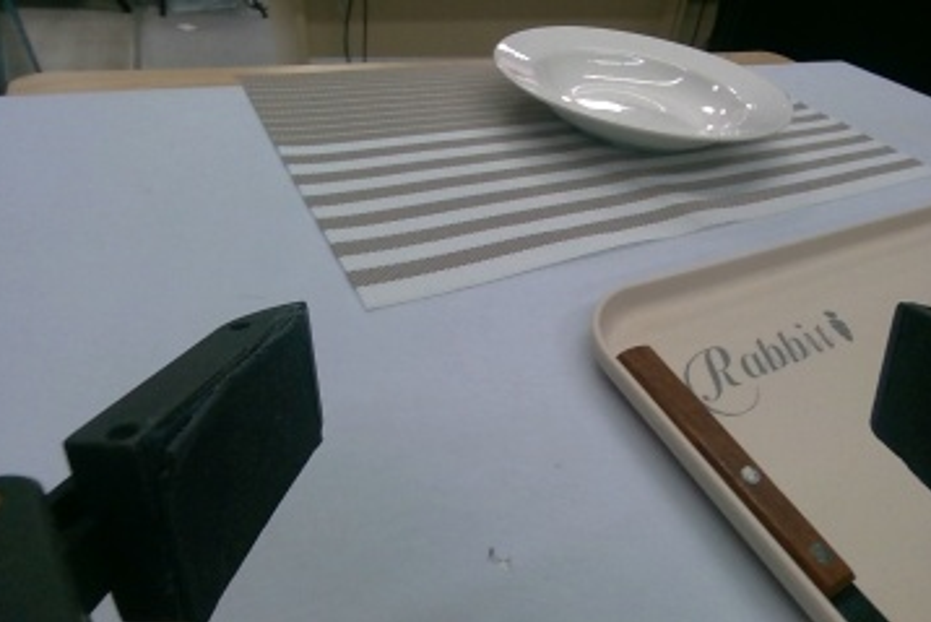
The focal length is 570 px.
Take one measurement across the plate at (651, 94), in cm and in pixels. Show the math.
True size: about 20.1 cm
Opposite edges: (497, 67), (790, 116)
Size in pixels = sqrt((790 - 497)^2 + (116 - 67)^2) = 297 px
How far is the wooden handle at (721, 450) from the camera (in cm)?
17.2
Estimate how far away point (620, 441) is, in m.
0.194
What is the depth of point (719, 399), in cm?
21.2
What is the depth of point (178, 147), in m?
0.303
